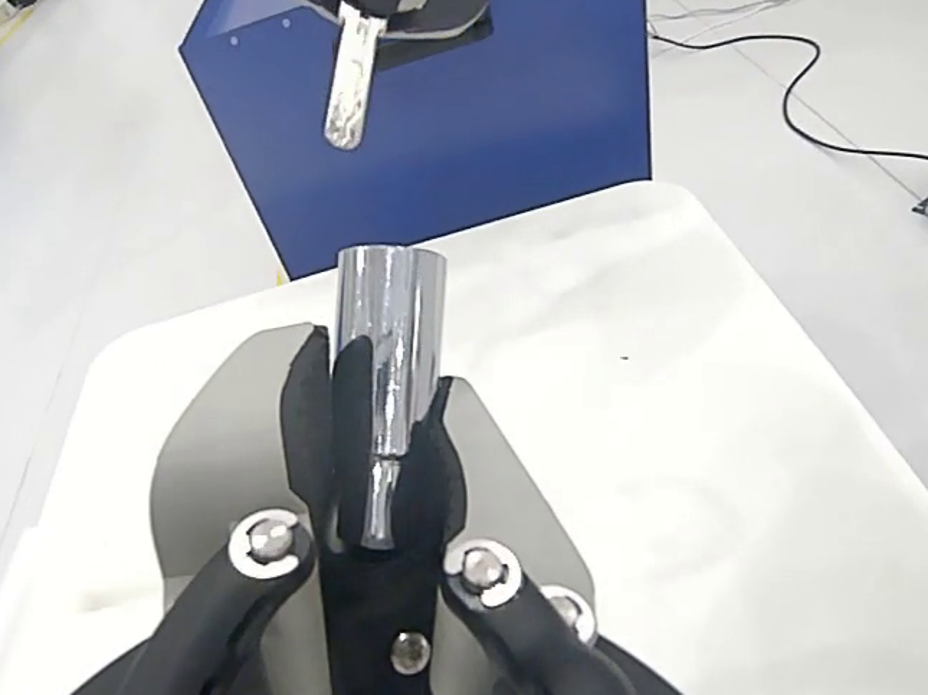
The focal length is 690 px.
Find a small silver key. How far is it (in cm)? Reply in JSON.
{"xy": [363, 29], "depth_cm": 14.0}
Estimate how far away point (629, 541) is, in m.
0.400
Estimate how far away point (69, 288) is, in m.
2.068
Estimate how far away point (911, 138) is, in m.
1.477
